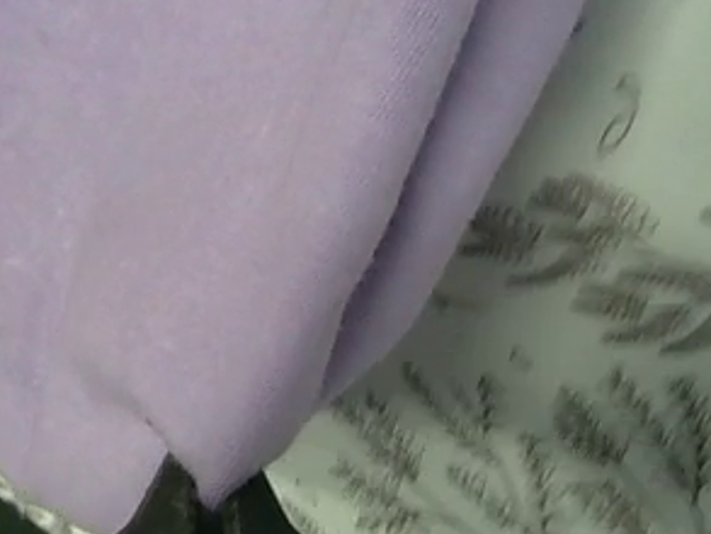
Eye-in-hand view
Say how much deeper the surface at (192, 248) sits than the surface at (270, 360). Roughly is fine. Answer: 3 cm
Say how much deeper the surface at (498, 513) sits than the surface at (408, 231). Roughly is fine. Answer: 4 cm
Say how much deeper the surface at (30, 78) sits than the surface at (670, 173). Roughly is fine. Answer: 6 cm
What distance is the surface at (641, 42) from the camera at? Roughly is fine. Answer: 15 cm
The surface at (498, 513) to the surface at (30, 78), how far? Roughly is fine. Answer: 14 cm
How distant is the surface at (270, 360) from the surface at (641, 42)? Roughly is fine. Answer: 7 cm
